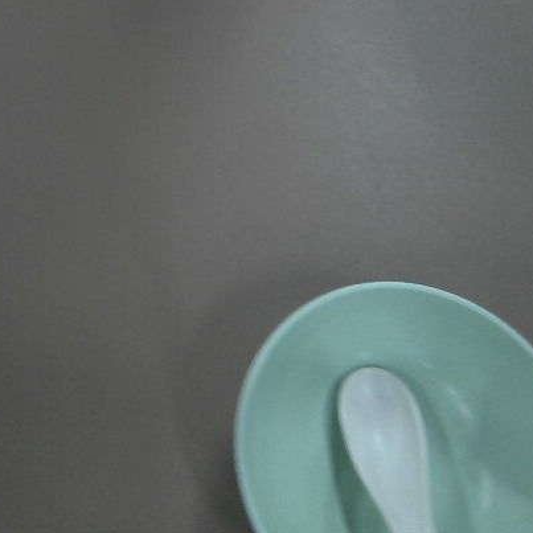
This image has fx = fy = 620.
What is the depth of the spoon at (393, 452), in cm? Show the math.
Actual size ≈ 3.4 cm
Edge pixels: (351, 459), (425, 448)
Size in pixels = √((425 - 351)² + (459 - 448)²) = 75 px
Depth = focal length × actual size / size in pixels = 620 × 3.4 / 75 = 28.1 cm
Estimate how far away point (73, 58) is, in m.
0.383
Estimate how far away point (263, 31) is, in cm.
38.9
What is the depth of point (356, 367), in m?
0.288
